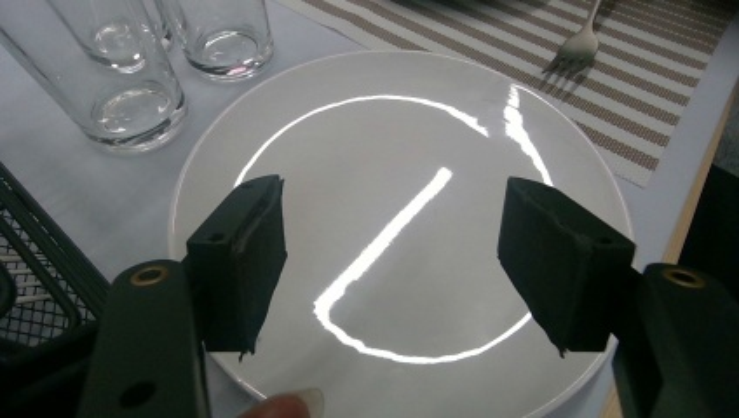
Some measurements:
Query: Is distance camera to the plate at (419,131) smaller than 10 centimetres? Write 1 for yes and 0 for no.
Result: 0
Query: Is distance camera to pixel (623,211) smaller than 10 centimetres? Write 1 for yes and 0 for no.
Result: 0
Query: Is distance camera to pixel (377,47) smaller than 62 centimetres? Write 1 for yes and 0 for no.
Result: 1
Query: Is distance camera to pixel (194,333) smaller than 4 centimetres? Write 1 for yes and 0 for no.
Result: 0
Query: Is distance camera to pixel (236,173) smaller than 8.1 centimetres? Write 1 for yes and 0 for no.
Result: 0
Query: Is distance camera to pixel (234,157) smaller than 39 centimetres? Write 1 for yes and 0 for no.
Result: 1
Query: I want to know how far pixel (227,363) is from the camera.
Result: 13.8 centimetres
